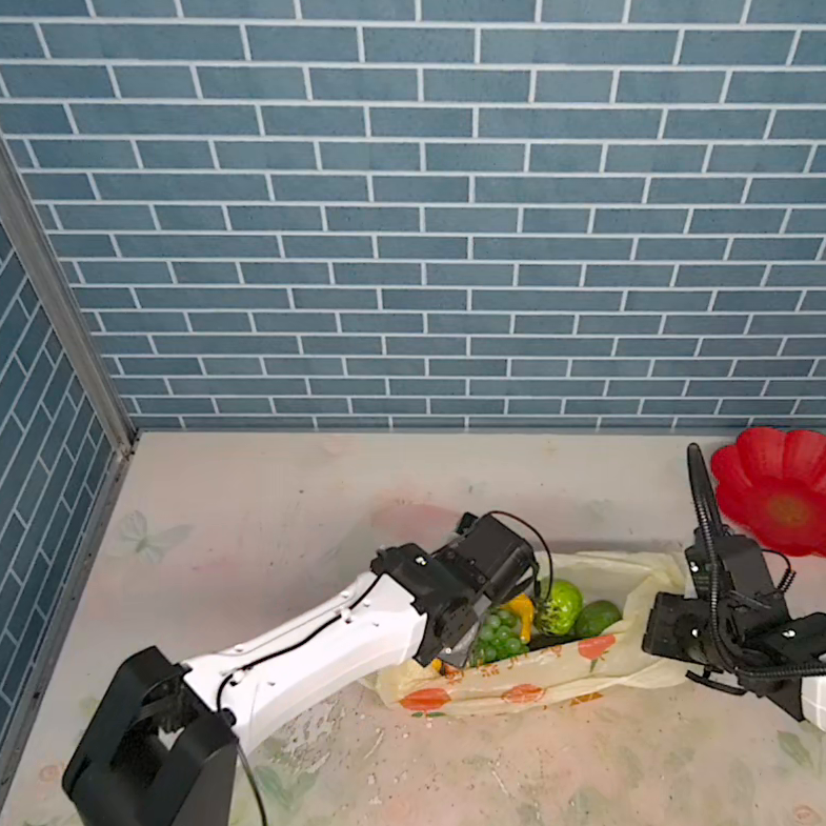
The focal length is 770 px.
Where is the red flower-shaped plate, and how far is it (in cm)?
(806, 494), 116.9 cm
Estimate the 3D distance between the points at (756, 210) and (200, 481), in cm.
86.3
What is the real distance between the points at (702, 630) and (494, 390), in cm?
59.2
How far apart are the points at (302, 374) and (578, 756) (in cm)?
68.4
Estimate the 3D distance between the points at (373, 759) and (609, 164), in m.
0.761
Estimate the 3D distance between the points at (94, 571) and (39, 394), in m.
0.252
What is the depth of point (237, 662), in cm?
49.9
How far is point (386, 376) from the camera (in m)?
1.195
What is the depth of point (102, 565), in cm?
107.8
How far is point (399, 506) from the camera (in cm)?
113.8
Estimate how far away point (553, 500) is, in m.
1.161
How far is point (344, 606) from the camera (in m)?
0.561
